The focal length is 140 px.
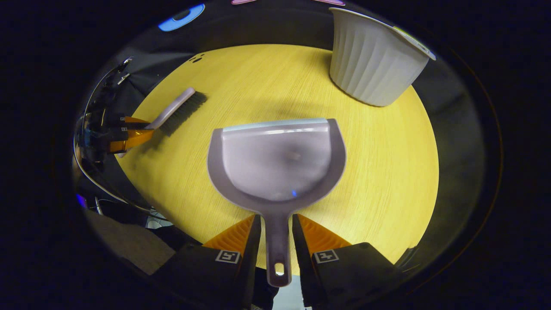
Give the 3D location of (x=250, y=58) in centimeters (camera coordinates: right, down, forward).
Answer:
(-9.2, -40.9, 36.5)

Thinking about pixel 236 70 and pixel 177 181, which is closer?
pixel 177 181

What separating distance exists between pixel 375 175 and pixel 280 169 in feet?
0.597

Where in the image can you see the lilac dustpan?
[277, 159]

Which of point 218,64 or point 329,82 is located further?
point 218,64

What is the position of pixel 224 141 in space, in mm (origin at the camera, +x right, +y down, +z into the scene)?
(-96, -36, 239)

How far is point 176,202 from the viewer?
0.750 feet

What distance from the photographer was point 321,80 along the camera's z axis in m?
0.297

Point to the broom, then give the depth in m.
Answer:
(181,110), 0.270 m

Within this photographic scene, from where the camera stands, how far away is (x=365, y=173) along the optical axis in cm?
21.5

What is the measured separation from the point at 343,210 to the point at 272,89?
33.0cm

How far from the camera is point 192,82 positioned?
1.183 feet

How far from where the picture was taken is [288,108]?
27.4 centimetres

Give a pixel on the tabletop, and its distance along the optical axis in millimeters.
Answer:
(388, 163), 214 millimeters

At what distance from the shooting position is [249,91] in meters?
0.302

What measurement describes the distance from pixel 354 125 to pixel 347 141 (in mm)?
51

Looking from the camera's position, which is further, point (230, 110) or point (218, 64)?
point (218, 64)

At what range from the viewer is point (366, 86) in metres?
0.199

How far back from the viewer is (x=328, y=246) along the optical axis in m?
0.082

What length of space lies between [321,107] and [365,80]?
0.122 metres
